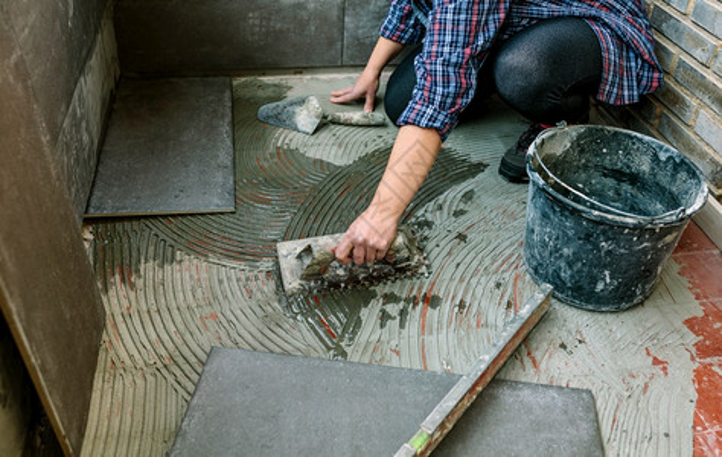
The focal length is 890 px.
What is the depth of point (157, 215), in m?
1.793
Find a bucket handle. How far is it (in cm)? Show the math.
Position in the image: (605, 206)
Edge pixels: (532, 154), (680, 218)
Span in the image = sqrt((680 - 532)**2 + (218 - 154)**2) = 161 px
Real span ~ 26.6 cm
Distance from the camera = focal length * real span / span in the image = 890 * 26.6 / 161 = 147.0 cm
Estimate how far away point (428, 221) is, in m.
1.811
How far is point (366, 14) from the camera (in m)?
2.251
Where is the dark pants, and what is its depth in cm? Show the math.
Position in the image: (527, 73)
Edge pixels: (386, 93), (602, 63)
Span in the image = sqrt((602 - 386)**2 + (93 - 63)**2) = 218 px
Real span ~ 43.4 cm
Distance from the camera = focal length * real span / span in the image = 890 * 43.4 / 218 = 177.2 cm
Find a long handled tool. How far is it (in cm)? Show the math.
Position in the image: (313, 115)
Edge pixels: (258, 111), (384, 119)
Span in the image = sqrt((384 - 258)**2 + (119 - 111)**2) = 126 px
Real span ~ 30.0 cm
Distance from the camera = focal length * real span / span in the image = 890 * 30.0 / 126 = 211.9 cm
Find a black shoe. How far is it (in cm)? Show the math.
Position in the image: (518, 156)
Edge pixels: (507, 180), (535, 124)
Span in the image = sqrt((535 - 507)**2 + (180 - 124)**2) = 63 px
Real span ~ 13.6 cm
Distance from the camera = focal length * real span / span in the image = 890 * 13.6 / 63 = 192.1 cm
